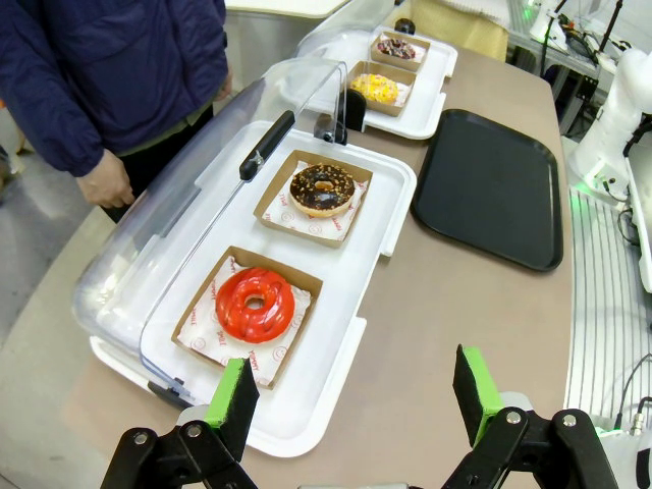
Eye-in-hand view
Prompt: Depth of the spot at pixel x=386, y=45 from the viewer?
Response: 79 centimetres.

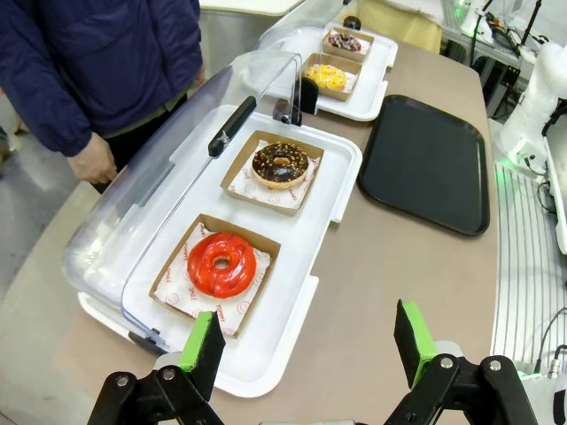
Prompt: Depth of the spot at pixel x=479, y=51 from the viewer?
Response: 125 centimetres.

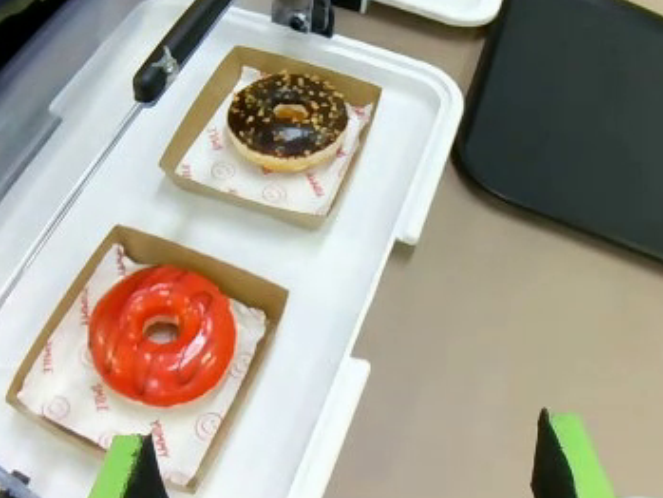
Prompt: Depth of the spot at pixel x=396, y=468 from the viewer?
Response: 42 centimetres.

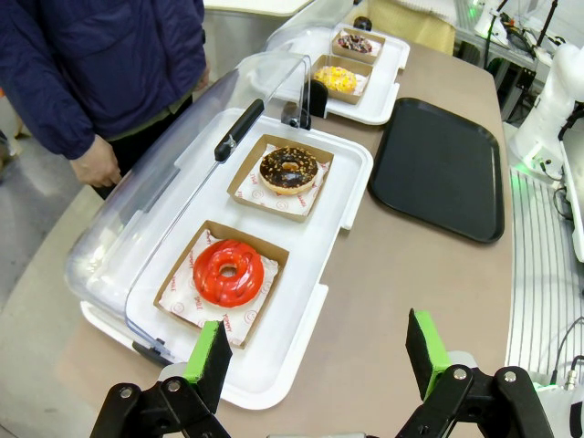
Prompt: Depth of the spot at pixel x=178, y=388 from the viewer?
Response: 9 centimetres.

